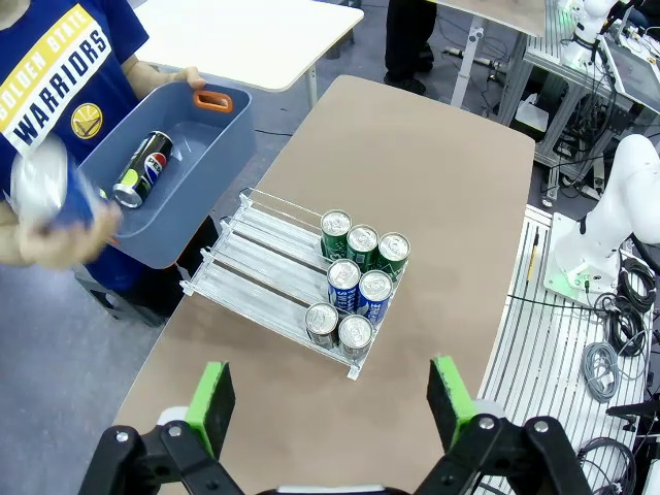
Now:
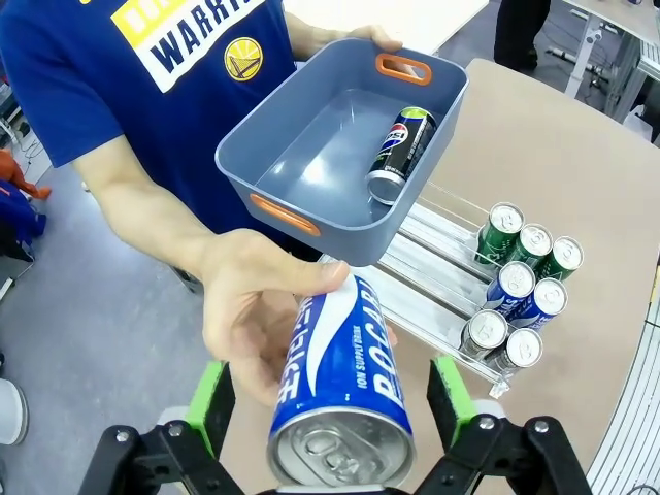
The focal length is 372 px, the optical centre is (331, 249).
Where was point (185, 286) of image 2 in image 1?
[109, 313]
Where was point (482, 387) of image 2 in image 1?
[339, 370]
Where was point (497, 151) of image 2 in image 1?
[351, 161]
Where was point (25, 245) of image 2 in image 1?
out of view
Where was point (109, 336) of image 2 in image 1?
[48, 369]
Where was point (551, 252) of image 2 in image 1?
[376, 247]
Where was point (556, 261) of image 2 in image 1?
[382, 255]
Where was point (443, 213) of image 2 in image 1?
[299, 224]
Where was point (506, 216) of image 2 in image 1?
[335, 221]
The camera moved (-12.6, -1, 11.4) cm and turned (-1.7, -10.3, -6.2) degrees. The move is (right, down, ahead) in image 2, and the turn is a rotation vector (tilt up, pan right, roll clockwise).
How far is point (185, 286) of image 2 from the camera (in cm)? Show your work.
Match in image 1: (109, 313)
Lens distortion: too large to triangulate
Depth ≈ 168.4 cm
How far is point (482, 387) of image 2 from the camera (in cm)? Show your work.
Match in image 1: (339, 370)
Lens distortion: too large to triangulate
Depth ≈ 52.2 cm
